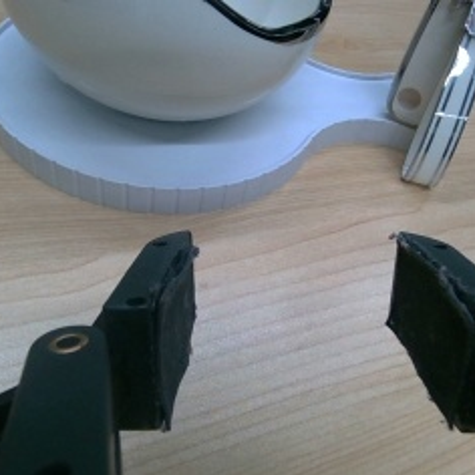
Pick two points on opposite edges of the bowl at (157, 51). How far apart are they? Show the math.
Actual size ≈ 9.9 cm
Opposite edges: (43, 60), (302, 60)
Apparent size = 302 − 43 = 259 px
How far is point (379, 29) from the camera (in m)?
0.342
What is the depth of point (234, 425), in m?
0.140
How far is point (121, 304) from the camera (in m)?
0.072
